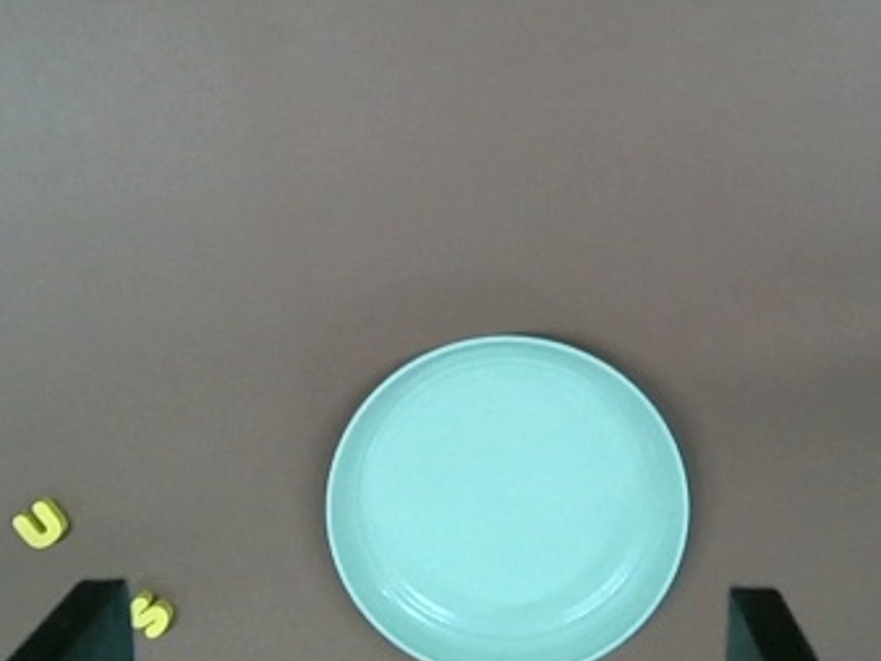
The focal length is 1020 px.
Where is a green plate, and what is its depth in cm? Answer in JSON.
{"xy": [508, 508], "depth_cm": 57.2}
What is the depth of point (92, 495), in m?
0.577
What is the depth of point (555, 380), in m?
0.561
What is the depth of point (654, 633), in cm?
58.5
